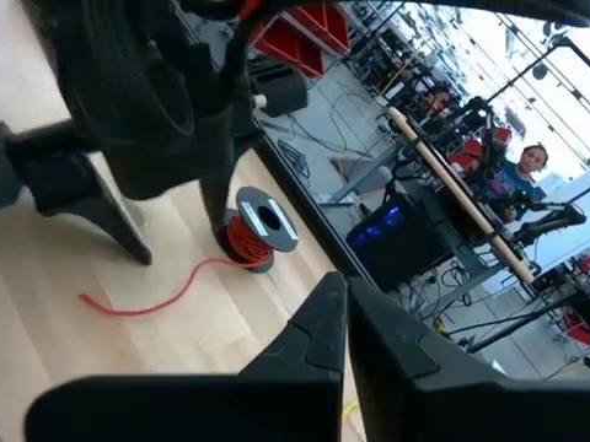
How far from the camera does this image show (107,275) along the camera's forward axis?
22.9 centimetres

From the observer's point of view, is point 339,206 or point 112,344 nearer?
point 112,344

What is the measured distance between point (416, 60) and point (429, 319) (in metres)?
2.70

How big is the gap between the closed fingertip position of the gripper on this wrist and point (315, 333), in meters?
0.04

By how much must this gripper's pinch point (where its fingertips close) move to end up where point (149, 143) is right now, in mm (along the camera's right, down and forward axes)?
(-73, -50, 53)

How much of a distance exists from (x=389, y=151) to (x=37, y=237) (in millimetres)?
2662

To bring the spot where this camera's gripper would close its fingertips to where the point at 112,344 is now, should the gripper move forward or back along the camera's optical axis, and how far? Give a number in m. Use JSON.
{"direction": "forward", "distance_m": 0.097}

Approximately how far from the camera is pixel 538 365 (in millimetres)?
3332

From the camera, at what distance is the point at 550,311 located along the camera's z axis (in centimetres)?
239.2

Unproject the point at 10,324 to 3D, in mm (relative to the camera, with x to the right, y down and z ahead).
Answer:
(-125, 46, 178)

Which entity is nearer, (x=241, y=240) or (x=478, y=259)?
(x=241, y=240)

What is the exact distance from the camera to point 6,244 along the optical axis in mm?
199

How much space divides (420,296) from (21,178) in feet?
8.99

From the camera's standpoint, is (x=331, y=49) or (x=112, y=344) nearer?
(x=112, y=344)

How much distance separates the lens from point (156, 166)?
16.9 cm

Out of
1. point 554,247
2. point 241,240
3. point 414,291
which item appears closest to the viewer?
point 241,240

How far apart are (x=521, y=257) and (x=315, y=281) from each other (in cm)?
213.4

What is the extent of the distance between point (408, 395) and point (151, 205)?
26.7cm

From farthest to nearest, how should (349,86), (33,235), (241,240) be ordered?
1. (349,86)
2. (241,240)
3. (33,235)

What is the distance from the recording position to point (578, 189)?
8.697ft

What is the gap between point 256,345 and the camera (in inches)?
11.03

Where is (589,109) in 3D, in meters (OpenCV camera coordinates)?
(2.126, -0.803, 2.775)

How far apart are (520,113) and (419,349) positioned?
355.7 cm

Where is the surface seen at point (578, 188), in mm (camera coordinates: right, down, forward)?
(1952, -225, 2651)

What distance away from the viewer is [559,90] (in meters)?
2.88

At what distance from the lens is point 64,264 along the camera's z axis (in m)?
0.21

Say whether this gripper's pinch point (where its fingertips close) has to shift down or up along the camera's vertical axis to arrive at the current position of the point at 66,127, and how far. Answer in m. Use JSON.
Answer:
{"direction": "up", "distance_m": 0.063}
